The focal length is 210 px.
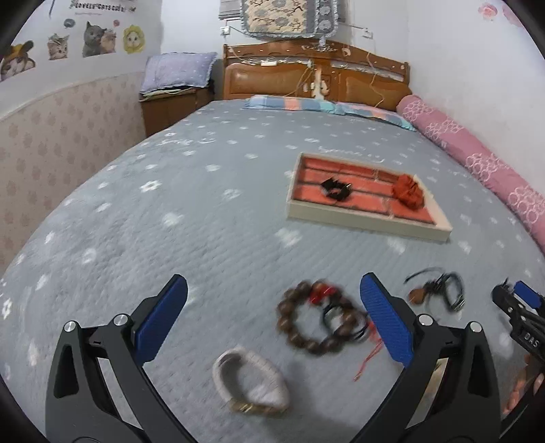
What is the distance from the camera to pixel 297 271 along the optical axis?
10.83 inches

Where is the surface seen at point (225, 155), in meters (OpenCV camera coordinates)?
(-0.136, -0.181, 0.588)

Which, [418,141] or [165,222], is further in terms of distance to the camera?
[418,141]

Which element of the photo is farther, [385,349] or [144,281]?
[144,281]

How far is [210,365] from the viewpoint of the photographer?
166 millimetres

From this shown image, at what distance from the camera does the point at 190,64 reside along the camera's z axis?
53.35 inches

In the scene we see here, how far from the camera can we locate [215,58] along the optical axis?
149.3cm

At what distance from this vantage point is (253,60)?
1.53 meters

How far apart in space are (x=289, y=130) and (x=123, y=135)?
1.44 meters

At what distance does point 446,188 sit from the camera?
512 millimetres

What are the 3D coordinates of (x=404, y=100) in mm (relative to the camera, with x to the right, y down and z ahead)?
(1149, -1013, 1356)

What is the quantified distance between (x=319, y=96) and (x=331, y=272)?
176.2 centimetres

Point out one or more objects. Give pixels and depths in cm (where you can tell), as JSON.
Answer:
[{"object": "bedside cabinet", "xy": [170, 106], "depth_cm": 147.2}, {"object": "grey quilted bedspread", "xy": [170, 204], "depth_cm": 37.4}, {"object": "black cord bracelet", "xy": [439, 290]}, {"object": "wooden headboard", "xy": [317, 78], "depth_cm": 151.5}, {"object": "pink bolster", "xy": [477, 160]}, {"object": "wooden tray", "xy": [366, 223], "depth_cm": 33.1}]

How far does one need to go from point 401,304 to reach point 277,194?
14.27 inches

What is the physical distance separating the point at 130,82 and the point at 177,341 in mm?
2009

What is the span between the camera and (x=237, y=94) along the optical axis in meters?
1.60

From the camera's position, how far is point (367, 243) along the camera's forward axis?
318 millimetres

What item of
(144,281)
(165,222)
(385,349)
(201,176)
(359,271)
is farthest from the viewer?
(201,176)
